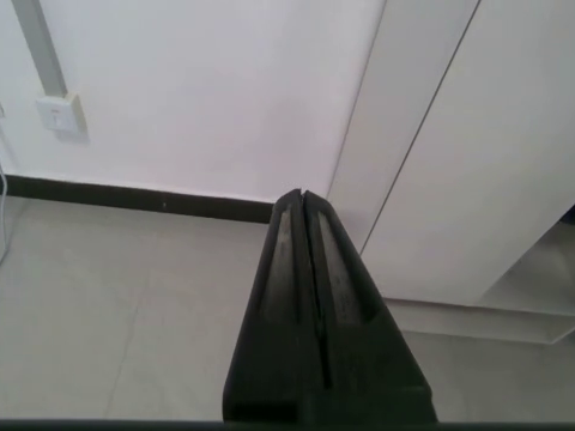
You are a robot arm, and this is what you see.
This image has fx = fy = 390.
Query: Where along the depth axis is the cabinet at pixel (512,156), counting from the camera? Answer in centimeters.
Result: 51.2 cm.
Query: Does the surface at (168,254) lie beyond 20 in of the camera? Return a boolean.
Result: True
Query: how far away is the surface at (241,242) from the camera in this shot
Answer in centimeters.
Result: It's roughly 96.0 cm from the lens.
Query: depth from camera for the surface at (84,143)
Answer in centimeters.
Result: 82.5 cm or so.
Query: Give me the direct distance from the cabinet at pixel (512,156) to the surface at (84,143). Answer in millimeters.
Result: Close to 801 mm.
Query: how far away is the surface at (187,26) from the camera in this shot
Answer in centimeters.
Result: Depth: 66.8 cm.
